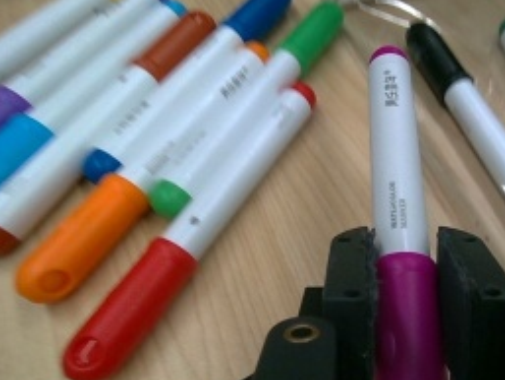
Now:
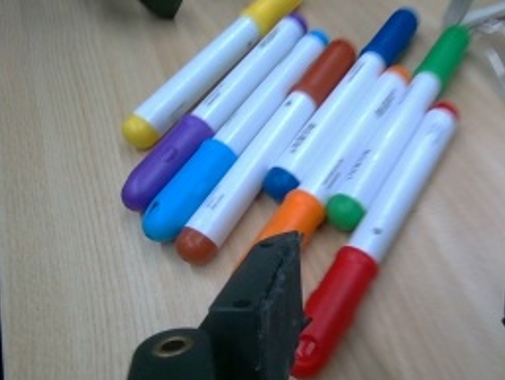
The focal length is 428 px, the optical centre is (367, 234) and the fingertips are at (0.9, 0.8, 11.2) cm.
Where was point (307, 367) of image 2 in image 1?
[88, 371]
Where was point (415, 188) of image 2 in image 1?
[254, 174]
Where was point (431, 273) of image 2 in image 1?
[263, 267]
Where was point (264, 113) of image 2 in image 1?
[94, 88]
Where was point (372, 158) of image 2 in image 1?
[209, 142]
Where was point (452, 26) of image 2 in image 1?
[325, 3]
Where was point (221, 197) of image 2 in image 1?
[24, 182]
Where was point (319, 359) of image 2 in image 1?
[105, 363]
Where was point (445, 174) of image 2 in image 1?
[295, 159]
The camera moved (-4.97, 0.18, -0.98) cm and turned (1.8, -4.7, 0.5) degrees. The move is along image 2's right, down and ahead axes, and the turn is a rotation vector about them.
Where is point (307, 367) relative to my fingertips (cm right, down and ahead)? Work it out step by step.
In image 1: (88, 371)
Lens distortion: small
Without the rotation = (88, 371) rotated by (-1.8, 4.7, -0.5) degrees = (134, 381)
Shift in x = 134 - 307 = -173 px
Pixels from centre = 134 - 367 = -233 px
Depth = (focal length · move right - pixels from centre · move ahead) / shift = (428 · (-4.97) - (-233) · (-0.98)) / (-173) = (-2127.16 - 228.34) / (-173) = -2355.5 / (-173) = 13.6 cm
Right of the camera = (x - centre x) · depth / focal length = (307 - 367) · 13.6 / 428 = -1.9 cm
Down from the camera = (y - centre y) · depth / focal length = (367 - 234) · 13.6 / 428 = 4.2 cm
Offset = (right, down, depth) - fingertips = (-1.9, 4.2, 13.6) - (0.9, 0.8, 11.2) = (-2.8, 3.4, 2.4) cm
Between the fingers? no
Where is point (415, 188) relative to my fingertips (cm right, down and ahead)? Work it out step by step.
In image 1: (254, 174)
Lens distortion: small
Without the rotation = (254, 174) rotated by (-1.8, 4.7, -0.5) degrees = (291, 189)
Shift in x = 291 - 415 = -124 px
Pixels from centre = 291 - 367 = -76 px
Depth = (focal length · move right - pixels from centre · move ahead) / shift = (428 · (-4.97) - (-76) · (-0.98)) / (-124) = (-2127.16 - 74.48) / (-124) = -2201.64 / (-124) = 17.8 cm
Right of the camera = (x - centre x) · depth / focal length = (415 - 367) · 17.8 / 428 = 2.0 cm
Down from the camera = (y - centre y) · depth / focal length = (188 - 234) · 17.8 / 428 = -1.9 cm
Offset = (right, down, depth) - fingertips = (2.0, -1.9, 17.8) - (0.9, 0.8, 11.2) = (1.1, -2.7, 6.6) cm
Between the fingers? no
